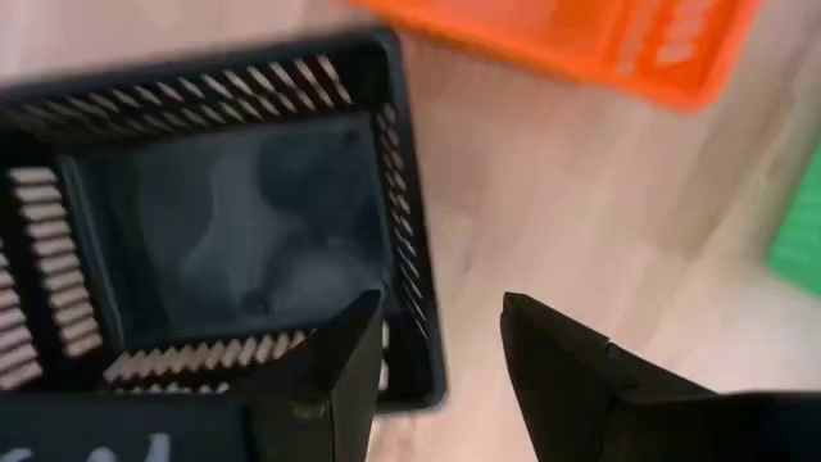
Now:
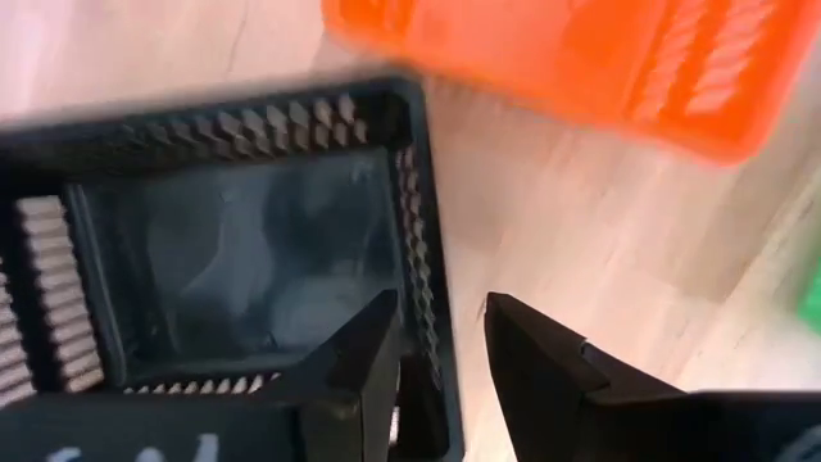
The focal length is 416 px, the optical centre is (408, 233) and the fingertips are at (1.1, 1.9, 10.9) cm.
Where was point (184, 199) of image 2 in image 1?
[176, 159]
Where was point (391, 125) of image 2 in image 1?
[374, 84]
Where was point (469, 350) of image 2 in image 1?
[453, 309]
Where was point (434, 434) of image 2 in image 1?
[417, 378]
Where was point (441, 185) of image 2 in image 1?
[422, 146]
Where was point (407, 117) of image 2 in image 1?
[389, 75]
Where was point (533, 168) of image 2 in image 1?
[511, 127]
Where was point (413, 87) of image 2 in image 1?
[397, 42]
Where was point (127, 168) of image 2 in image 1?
[117, 134]
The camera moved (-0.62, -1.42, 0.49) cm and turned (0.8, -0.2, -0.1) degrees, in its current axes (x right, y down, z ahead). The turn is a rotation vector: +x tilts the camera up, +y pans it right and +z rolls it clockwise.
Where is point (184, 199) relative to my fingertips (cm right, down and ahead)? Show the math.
In image 1: (176, 159)
Lens distortion: small
Corrected for the turn = (176, 159) rotated by (-0.8, 0.2, 0.1) degrees = (179, 165)
Disparity in y = 165 − 199 = -34 px
Pixels from centre = 165 − 233 = -68 px
Depth = (focal length × move down − pixels from centre × move ahead) / disparity = (416 × (-1.42) − (-68) × 0.49) / (-34) = (-590.72 − (-33.32)) / (-34) = -557.4 / (-34) = 16.4 cm
Right of the camera = (x − centre x) × depth / focal length = (184 − 408) × 16.4 / 416 = -8.8 cm
Down from the camera = (y − centre y) × depth / focal length = (199 − 233) × 16.4 / 416 = -1.3 cm
Offset = (right, down, depth) − fingertips = (-8.8, -1.3, 16.4) − (1.1, 1.9, 10.9) = (-9.9, -3.2, 5.5) cm
Would closing now pinch that exact spot? no
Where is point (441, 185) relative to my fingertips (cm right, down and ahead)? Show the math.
In image 1: (422, 146)
Lens distortion: small
Corrected for the turn = (422, 146) rotated by (-0.8, 0.2, 0.1) degrees = (424, 152)
Disparity in y = 152 − 185 = -33 px
Pixels from centre = 152 − 233 = -81 px
Depth = (focal length × move down − pixels from centre × move ahead) / disparity = (416 × (-1.42) − (-81) × 0.49) / (-33) = (-590.72 − (-39.69)) / (-33) = -551.03 / (-33) = 16.7 cm
Right of the camera = (x − centre x) × depth / focal length = (441 − 408) × 16.7 / 416 = 1.3 cm
Down from the camera = (y − centre y) × depth / focal length = (185 − 233) × 16.7 / 416 = -1.9 cm
Offset = (right, down, depth) − fingertips = (1.3, -1.9, 16.7) − (1.1, 1.9, 10.9) = (0.2, -3.8, 5.8) cm
Would closing now pinch that exact spot? no
